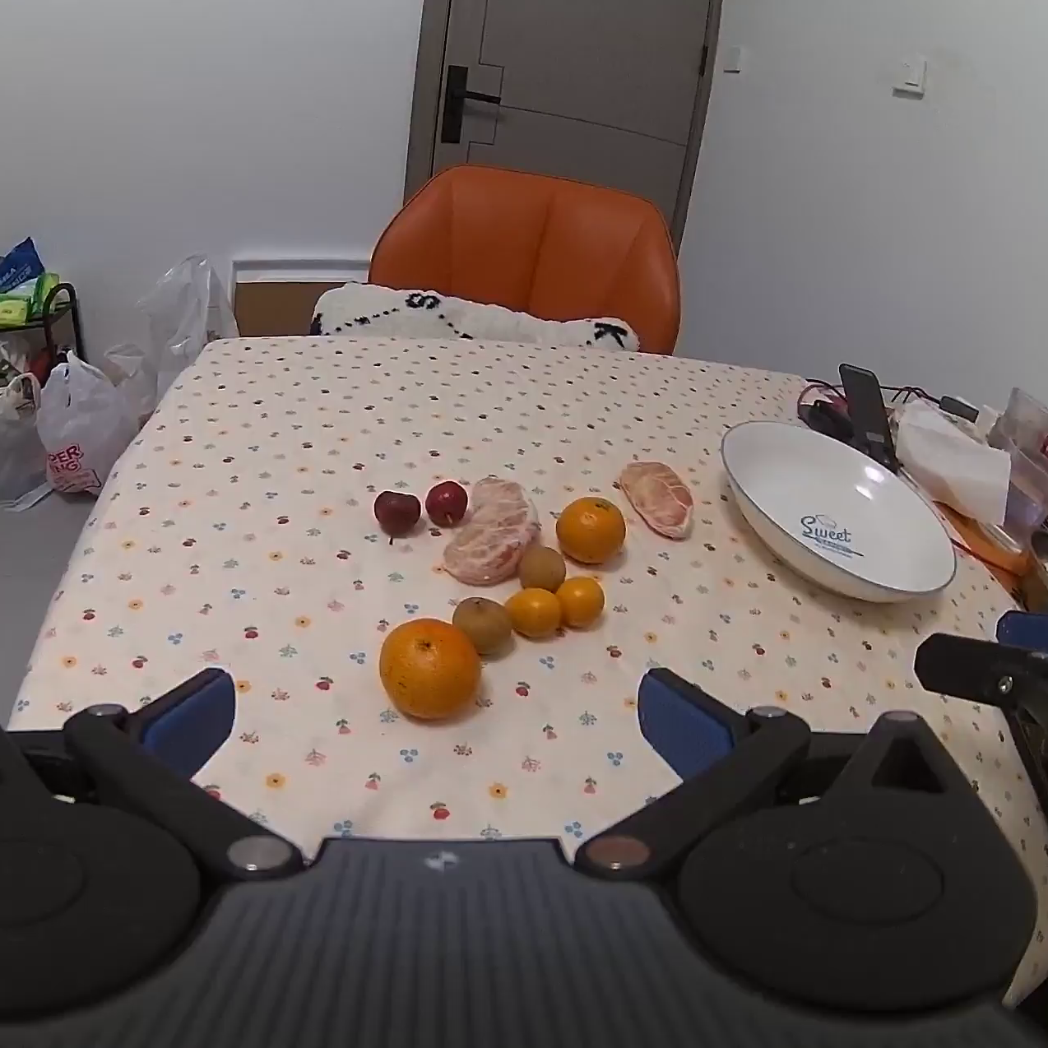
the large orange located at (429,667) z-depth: 237 millimetres
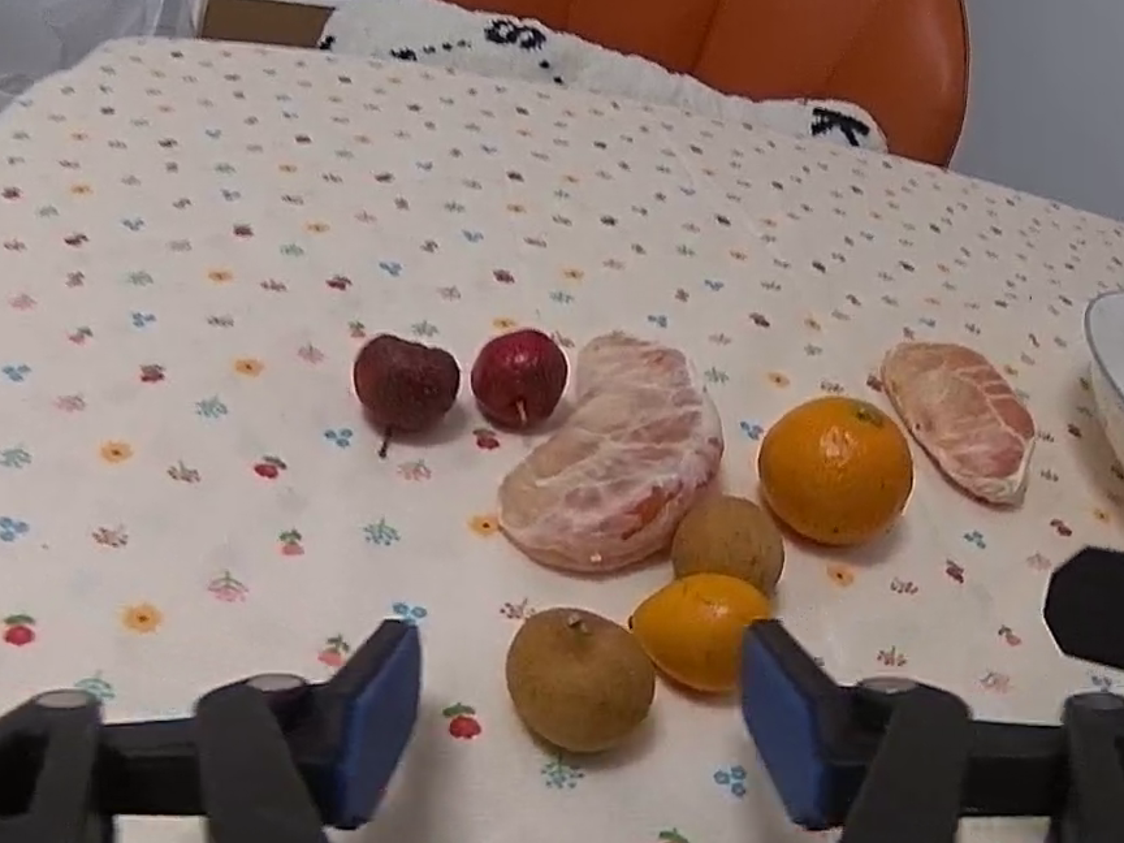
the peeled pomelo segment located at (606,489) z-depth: 213 millimetres
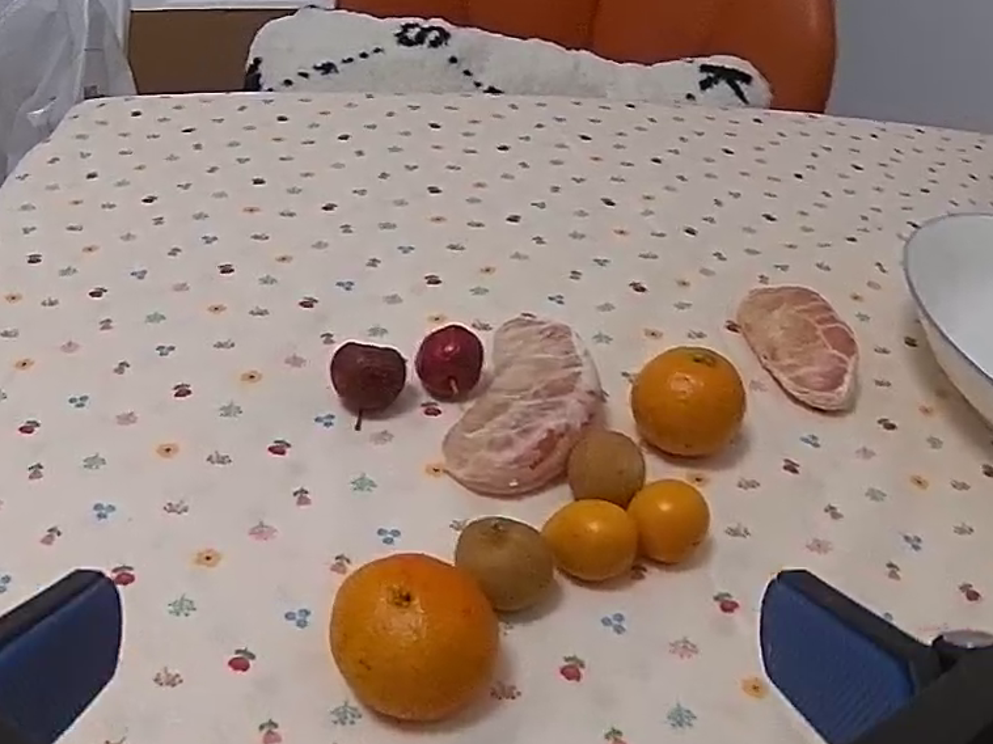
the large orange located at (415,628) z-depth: 224 millimetres
